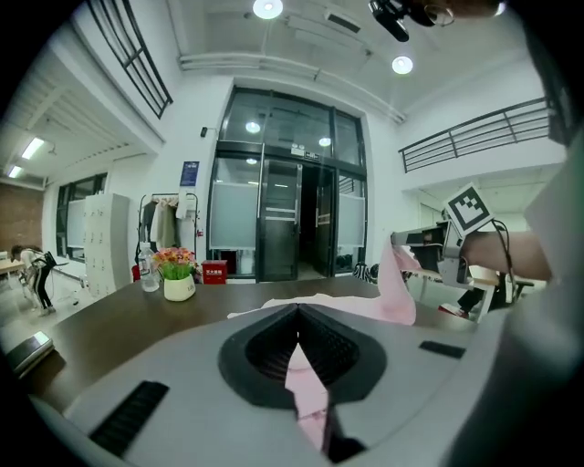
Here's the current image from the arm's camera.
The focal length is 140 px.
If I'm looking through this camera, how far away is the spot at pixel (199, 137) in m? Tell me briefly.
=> Somewhere near 1.86m.
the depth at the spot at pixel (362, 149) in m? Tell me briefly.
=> About 3.16m from the camera.
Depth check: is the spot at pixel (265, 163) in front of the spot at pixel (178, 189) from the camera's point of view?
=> no
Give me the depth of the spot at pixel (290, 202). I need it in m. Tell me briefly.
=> Around 2.68m.
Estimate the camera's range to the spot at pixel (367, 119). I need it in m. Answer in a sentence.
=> I'd say 2.87m.
